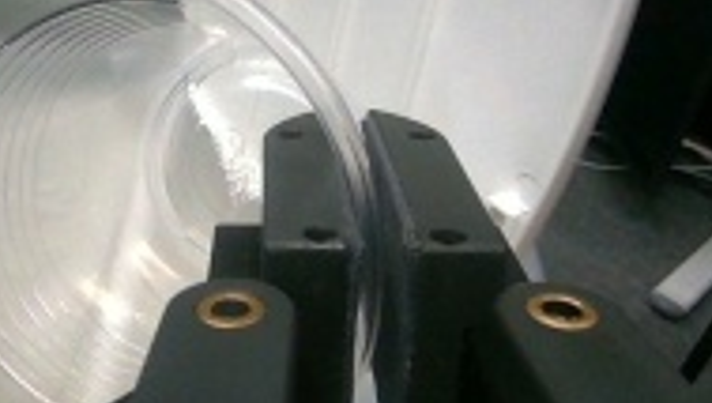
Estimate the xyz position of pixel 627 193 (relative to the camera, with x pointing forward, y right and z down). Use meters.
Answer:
(1.960, 0.616, -0.021)

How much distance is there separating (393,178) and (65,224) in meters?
0.092

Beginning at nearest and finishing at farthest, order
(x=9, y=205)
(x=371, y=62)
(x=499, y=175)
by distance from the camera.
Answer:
(x=9, y=205)
(x=499, y=175)
(x=371, y=62)

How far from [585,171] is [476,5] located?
1.905 metres

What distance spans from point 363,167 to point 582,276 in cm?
164.0

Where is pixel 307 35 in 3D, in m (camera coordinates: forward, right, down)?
(0.238, -0.015, -0.049)

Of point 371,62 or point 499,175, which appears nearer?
point 499,175

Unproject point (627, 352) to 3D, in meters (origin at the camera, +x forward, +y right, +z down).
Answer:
(0.069, 0.021, 0.012)

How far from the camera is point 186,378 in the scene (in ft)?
0.207

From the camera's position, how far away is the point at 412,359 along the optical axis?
0.268 ft

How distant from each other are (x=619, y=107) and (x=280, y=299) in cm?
197.3

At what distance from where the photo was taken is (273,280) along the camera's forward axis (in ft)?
0.261

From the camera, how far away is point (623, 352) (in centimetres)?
6.9

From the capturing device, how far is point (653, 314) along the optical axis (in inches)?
63.35

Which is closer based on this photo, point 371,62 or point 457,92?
point 457,92

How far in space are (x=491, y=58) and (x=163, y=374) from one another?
13.3 centimetres

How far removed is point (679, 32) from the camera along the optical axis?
66.51 inches

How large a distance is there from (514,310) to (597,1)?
0.319 feet

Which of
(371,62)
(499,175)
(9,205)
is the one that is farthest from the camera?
(371,62)

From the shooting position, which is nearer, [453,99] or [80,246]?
[80,246]

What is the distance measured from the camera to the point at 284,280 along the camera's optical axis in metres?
0.080

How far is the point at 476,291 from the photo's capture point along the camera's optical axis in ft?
0.261

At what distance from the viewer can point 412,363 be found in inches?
3.22
